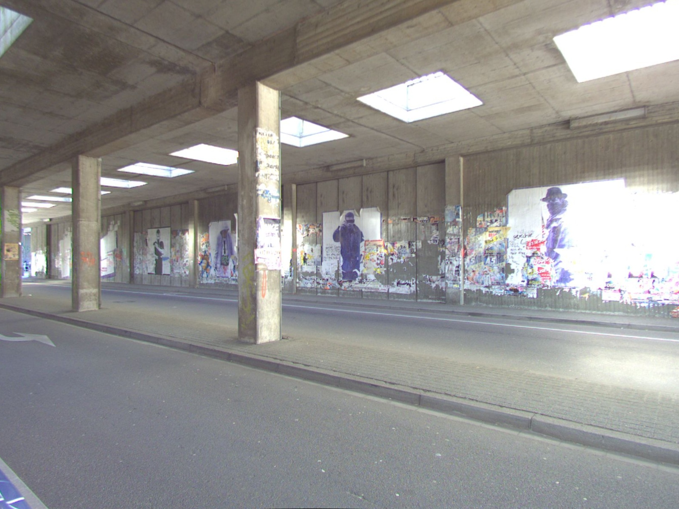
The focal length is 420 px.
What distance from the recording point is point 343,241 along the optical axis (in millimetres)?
16049

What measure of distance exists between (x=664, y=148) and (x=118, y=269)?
1104 inches

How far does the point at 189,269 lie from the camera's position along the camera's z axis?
21.8 metres

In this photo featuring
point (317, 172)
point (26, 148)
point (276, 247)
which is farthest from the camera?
point (317, 172)

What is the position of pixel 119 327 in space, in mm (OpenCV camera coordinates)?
(-4529, 1455, 8483)

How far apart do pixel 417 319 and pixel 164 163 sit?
1024 cm

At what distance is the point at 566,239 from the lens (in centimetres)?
1155

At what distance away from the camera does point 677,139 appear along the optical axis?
10.2 metres

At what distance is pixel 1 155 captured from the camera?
42.8ft

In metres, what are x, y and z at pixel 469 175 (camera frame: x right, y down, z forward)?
(3.93, -2.33, 13.12)

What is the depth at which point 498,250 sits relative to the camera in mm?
12582

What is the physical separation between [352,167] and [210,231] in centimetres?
922

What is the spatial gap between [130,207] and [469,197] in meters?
21.2

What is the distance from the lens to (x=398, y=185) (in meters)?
14.6

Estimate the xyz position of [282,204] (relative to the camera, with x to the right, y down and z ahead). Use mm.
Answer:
(-965, -819, 7061)

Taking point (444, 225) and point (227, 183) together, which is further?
point (227, 183)

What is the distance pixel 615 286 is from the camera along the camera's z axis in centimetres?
1090

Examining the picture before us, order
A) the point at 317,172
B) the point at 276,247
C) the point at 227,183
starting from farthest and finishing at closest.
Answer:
1. the point at 227,183
2. the point at 317,172
3. the point at 276,247

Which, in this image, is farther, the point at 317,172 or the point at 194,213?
the point at 194,213

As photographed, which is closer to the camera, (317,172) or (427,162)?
(427,162)

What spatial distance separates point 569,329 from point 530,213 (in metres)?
4.01

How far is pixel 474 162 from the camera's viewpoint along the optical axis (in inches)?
513

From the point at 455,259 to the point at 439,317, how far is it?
266 centimetres
